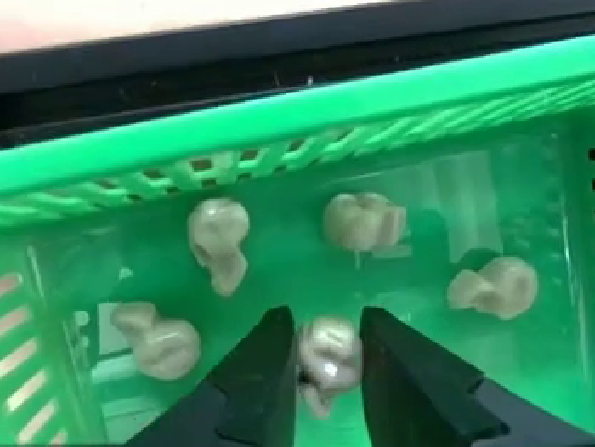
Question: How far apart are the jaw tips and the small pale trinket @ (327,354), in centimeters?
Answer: 0.7 cm

